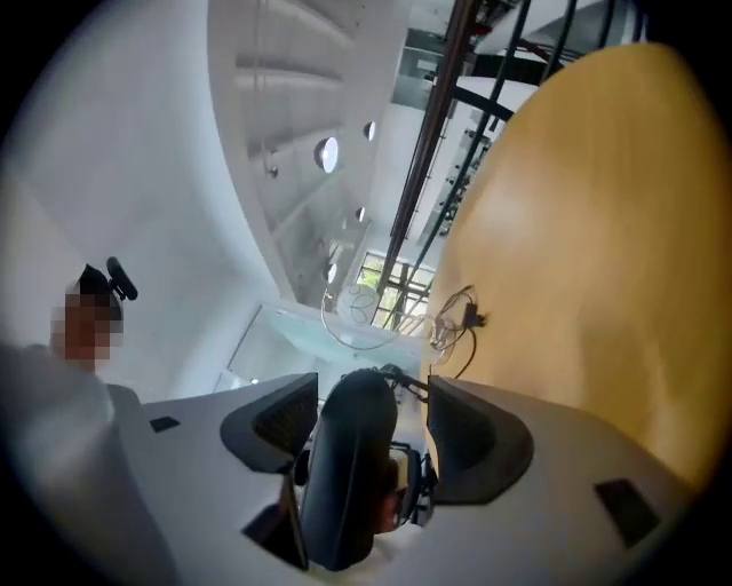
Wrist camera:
Question: In three-dimensional space, how far apart are the spot at column 474, row 325 and the spot at column 270, row 172?
(A) 171.5 cm
(B) 320.1 cm
Answer: B

Question: Answer this for the image: the spot at column 350, row 291 closer to the camera than the spot at column 340, row 210?
(A) Yes
(B) No
Answer: A

Question: How much is the distance from the spot at column 350, row 291 to the spot at column 340, row 210?
(A) 576.9 cm
(B) 64.8 cm
(C) 134.2 cm
(D) 278.3 cm
Answer: A

